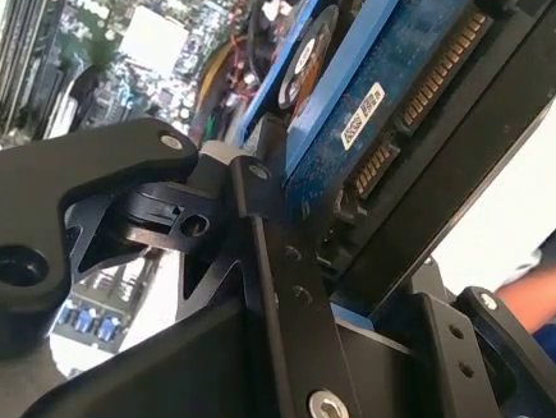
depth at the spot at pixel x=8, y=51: 43.7 cm
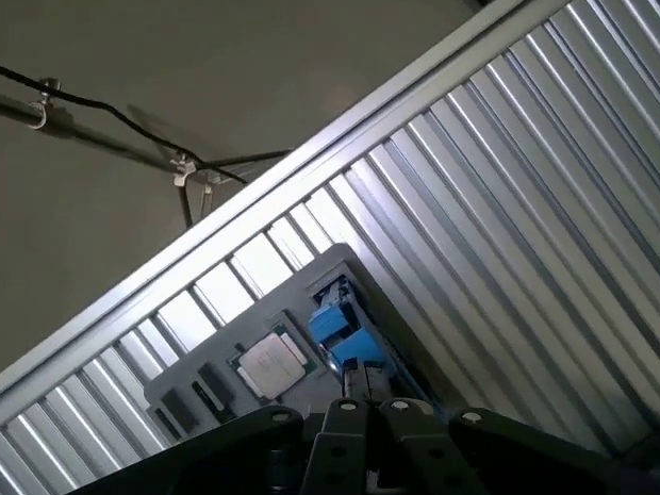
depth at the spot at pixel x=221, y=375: 33.2 cm
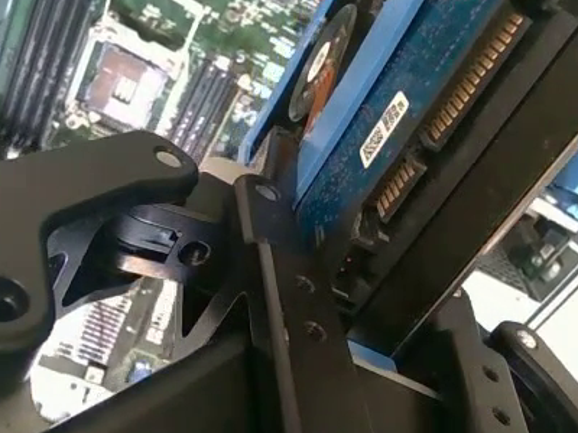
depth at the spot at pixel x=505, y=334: 11.9 cm
